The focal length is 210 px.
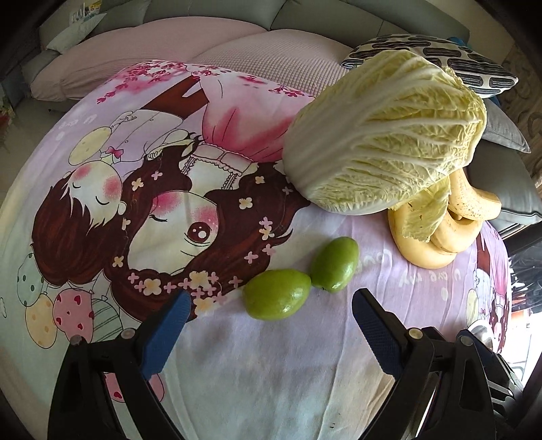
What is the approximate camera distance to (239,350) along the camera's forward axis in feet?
0.488

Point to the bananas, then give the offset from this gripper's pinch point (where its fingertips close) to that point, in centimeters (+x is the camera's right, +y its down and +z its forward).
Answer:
[440, 233], offset (17.6, -3.4, 3.1)

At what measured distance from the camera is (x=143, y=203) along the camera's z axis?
17.2 centimetres

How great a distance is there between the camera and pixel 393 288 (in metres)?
0.190

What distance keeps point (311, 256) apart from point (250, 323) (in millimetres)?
81

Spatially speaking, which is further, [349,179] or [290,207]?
[290,207]

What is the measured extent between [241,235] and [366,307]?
0.120 m

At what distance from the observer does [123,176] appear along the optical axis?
17.1cm

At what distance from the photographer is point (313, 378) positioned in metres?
0.147

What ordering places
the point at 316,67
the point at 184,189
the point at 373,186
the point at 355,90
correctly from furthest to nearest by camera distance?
1. the point at 316,67
2. the point at 184,189
3. the point at 373,186
4. the point at 355,90

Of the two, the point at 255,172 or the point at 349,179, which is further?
the point at 255,172

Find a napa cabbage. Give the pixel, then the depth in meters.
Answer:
(386, 135), 0.092 meters

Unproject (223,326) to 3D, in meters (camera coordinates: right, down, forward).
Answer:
(-0.038, 0.076, 0.154)

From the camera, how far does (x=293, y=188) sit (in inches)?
8.28

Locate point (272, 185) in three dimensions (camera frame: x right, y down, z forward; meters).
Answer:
(0.003, -0.047, 0.204)

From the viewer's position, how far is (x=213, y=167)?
0.641 feet

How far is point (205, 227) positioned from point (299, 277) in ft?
0.300

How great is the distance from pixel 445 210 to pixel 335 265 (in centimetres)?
10.0

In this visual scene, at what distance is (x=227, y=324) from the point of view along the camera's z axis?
155mm
